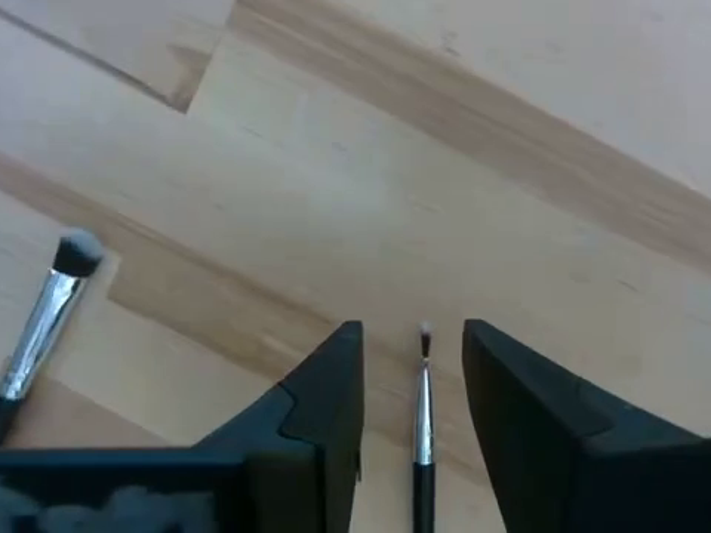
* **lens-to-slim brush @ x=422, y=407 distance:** 137 mm
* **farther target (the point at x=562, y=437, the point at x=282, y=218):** the point at x=282, y=218
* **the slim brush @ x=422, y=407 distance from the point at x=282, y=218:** 67 mm
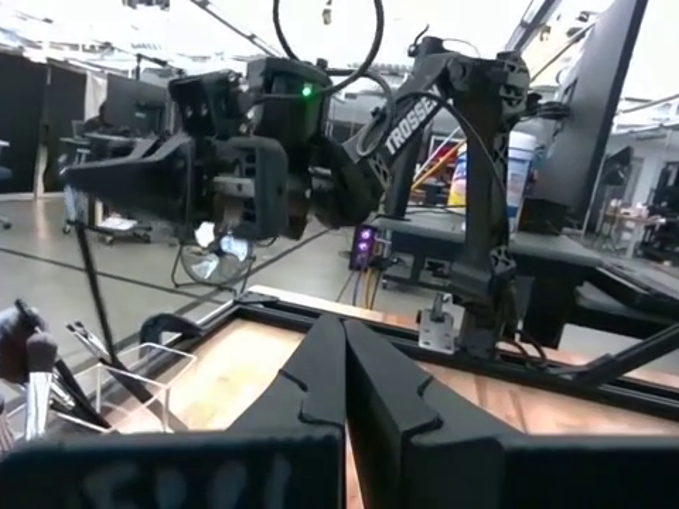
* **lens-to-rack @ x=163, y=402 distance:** 374 mm
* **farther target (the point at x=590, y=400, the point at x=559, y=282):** the point at x=559, y=282
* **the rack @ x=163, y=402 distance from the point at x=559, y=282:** 793 mm
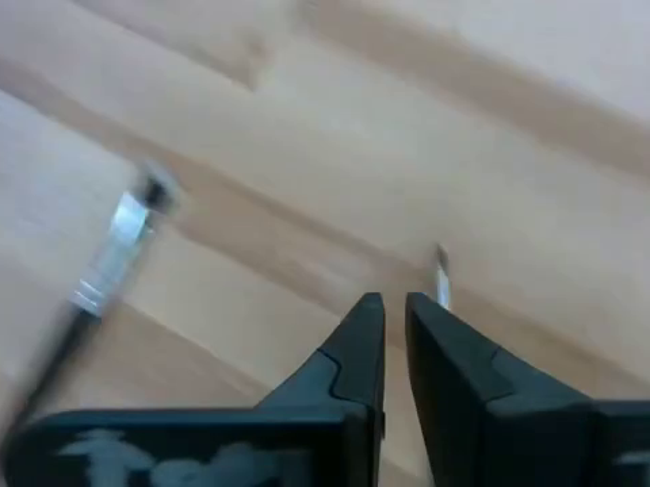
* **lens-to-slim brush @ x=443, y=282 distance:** 141 mm
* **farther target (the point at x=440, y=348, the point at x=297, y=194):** the point at x=297, y=194
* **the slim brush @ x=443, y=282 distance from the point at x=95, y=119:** 142 mm
